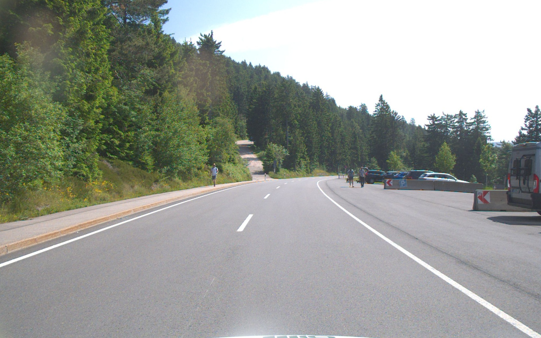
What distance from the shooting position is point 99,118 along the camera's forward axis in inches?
938

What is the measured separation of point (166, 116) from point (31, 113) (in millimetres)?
19125

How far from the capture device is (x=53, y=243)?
30.3 feet

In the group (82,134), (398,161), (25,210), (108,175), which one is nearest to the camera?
(25,210)

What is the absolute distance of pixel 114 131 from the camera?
29313 mm

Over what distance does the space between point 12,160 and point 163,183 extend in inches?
707

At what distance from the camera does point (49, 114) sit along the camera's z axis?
45.4 ft

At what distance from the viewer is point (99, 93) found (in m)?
24.1

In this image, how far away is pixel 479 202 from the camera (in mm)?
18405

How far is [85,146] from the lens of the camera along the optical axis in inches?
854

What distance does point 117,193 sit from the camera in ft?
78.1

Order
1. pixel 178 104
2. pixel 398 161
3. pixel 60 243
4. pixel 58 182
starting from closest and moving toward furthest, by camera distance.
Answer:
pixel 60 243, pixel 58 182, pixel 178 104, pixel 398 161

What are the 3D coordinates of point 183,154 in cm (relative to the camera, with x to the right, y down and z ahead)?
(-632, -101, 3322)

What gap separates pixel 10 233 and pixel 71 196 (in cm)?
781

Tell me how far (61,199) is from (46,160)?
3.43 meters

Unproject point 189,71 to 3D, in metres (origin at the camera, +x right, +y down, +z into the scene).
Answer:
(-9.30, -10.70, 52.59)

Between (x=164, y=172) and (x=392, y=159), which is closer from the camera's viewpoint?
(x=164, y=172)

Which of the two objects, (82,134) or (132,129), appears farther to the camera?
(132,129)

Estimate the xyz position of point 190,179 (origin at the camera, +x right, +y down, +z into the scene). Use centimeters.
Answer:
(-672, 83, 3848)

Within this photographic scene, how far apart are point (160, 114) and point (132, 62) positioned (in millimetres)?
5685

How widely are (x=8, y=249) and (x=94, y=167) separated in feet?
50.2

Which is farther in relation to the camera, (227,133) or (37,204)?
(227,133)

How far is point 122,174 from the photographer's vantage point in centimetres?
2659
